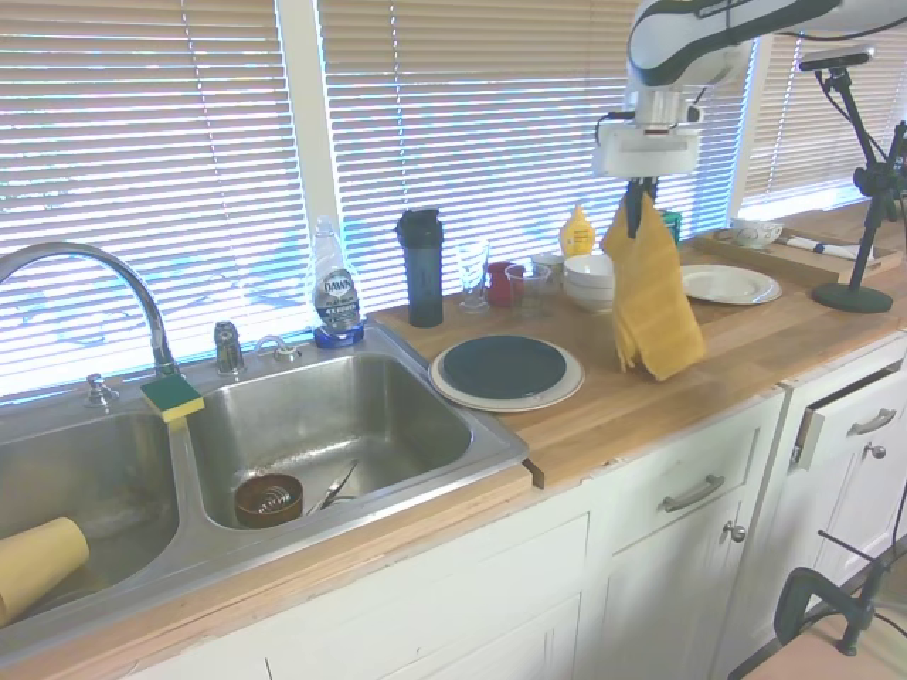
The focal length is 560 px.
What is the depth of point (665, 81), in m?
0.737
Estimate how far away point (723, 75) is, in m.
0.775
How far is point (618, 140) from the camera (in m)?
0.861
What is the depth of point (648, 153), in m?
0.892
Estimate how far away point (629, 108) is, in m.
0.866
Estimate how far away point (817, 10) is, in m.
0.593
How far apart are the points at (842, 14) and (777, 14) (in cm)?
6.1
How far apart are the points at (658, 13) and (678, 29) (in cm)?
3.8
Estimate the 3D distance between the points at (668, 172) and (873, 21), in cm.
34.7
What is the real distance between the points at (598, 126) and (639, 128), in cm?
6.9
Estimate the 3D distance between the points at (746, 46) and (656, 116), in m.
0.139
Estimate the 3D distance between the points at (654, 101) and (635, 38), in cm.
12.9
